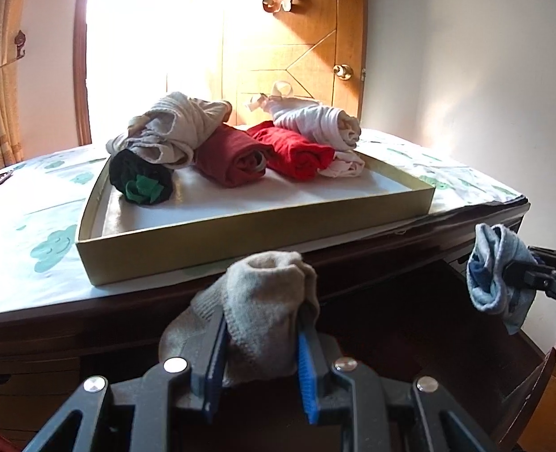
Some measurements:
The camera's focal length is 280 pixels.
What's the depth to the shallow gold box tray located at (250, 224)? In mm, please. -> Somewhere near 150 mm.
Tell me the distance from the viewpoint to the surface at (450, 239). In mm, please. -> The surface at (450, 239) sits about 245 mm away.
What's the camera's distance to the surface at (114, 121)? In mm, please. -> The camera is 1079 mm from the surface at (114, 121).
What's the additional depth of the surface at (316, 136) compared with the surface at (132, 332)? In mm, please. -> Estimated 160 mm.
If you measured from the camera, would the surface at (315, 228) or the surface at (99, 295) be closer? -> Pretty sure it's the surface at (99, 295).
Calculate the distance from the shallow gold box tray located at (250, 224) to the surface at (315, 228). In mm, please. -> Roughly 46 mm.
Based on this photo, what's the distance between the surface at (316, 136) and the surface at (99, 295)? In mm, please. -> Roughly 258 mm in a straight line.
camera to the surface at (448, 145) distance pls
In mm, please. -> Roughly 801 mm.
